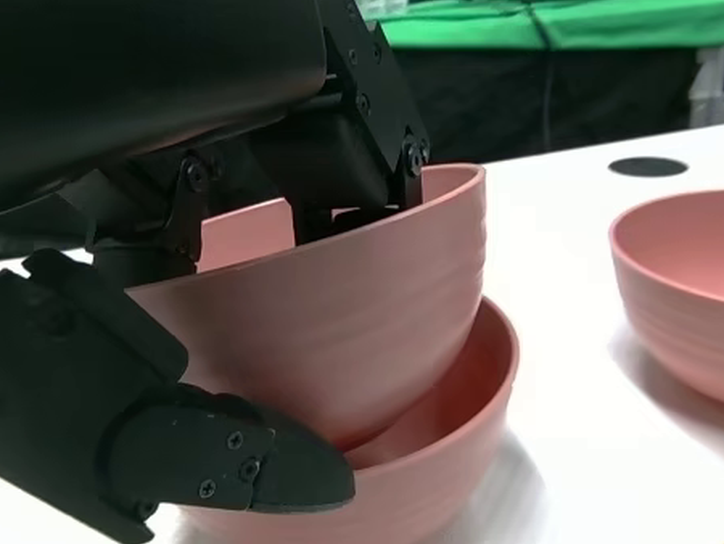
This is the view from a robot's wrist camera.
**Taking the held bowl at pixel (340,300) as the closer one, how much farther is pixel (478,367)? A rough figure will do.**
approximately 86 millimeters

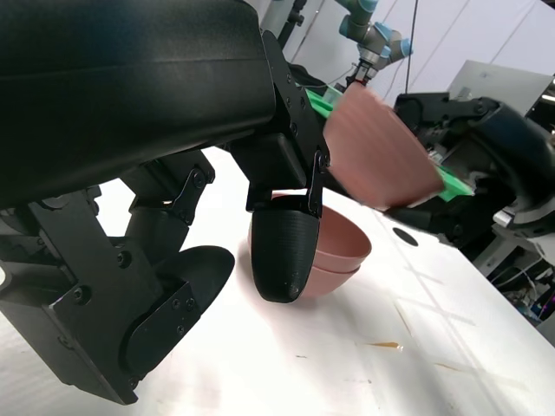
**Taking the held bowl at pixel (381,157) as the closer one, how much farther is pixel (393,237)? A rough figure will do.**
approximately 399 millimeters

